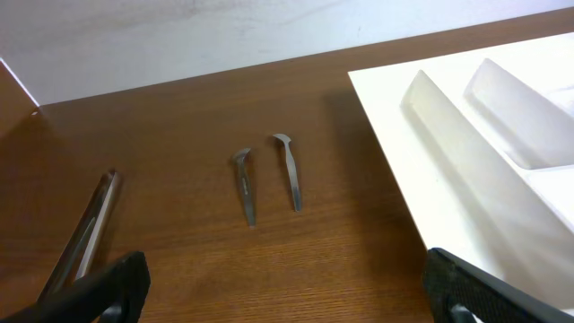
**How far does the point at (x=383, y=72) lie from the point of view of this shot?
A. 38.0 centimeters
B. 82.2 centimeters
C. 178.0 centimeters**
A

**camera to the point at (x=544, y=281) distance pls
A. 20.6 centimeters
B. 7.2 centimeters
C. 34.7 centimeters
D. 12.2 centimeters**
A

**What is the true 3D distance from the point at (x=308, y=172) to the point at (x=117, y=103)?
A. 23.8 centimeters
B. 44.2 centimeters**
B

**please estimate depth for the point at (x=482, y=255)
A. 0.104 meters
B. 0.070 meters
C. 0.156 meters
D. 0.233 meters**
D

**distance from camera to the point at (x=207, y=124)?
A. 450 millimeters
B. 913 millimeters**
A

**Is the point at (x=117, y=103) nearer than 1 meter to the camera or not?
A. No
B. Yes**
B

